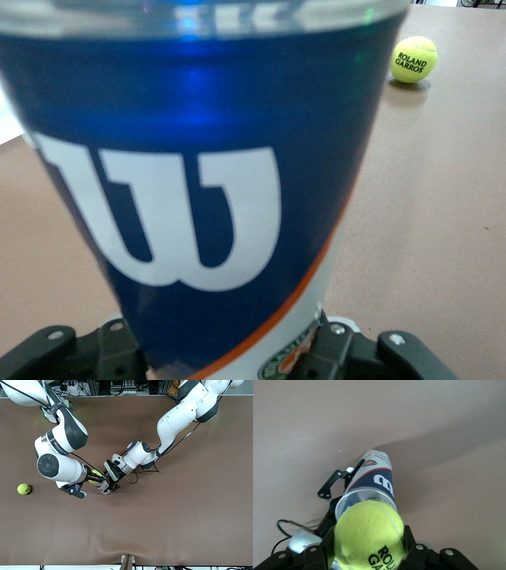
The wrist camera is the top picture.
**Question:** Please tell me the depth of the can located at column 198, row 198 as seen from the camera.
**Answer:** 7.4 cm

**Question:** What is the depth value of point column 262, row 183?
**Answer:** 7.8 cm

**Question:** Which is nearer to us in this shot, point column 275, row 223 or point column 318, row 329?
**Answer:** point column 275, row 223

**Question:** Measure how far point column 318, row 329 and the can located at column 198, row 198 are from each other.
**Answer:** 7.4 cm

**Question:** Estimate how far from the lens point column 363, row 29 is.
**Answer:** 8.0 cm

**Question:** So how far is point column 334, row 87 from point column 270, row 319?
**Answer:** 6.6 cm

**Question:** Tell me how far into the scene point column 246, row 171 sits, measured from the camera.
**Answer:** 7.5 cm

